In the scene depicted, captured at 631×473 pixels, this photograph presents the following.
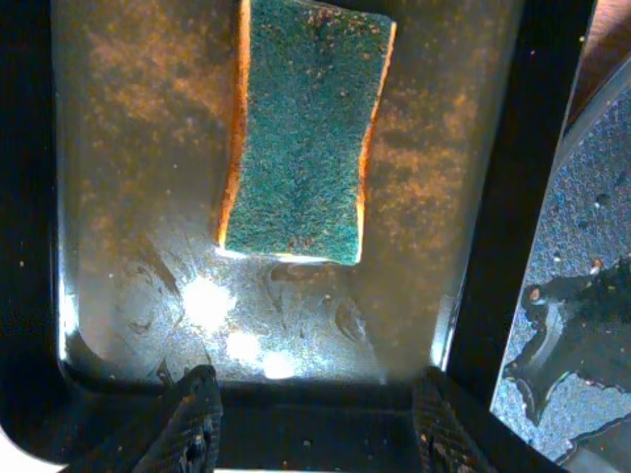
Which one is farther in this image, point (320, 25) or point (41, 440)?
point (41, 440)

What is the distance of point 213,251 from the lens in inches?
7.17

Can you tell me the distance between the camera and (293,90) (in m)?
0.143

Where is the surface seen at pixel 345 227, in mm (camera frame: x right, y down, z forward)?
(11, -3, 156)

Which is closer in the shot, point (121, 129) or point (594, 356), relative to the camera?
point (121, 129)

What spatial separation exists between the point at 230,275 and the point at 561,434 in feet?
0.636

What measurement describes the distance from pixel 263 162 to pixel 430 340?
0.385ft

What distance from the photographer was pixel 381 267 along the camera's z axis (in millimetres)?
191

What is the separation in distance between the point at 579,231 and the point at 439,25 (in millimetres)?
113

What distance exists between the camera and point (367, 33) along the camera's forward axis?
0.139 metres

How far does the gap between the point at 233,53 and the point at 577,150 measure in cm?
15.1

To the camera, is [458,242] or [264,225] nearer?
[264,225]

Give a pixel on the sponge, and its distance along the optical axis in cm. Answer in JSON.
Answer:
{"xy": [308, 132], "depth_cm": 14.8}

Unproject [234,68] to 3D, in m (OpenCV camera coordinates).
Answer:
(-0.031, -0.065, 0.165)

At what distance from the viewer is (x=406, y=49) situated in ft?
0.554

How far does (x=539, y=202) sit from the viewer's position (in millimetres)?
153

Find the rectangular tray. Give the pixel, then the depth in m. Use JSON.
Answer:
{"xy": [19, 263], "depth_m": 0.154}

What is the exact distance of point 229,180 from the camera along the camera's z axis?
0.155 m

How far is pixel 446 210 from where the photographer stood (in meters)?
0.187
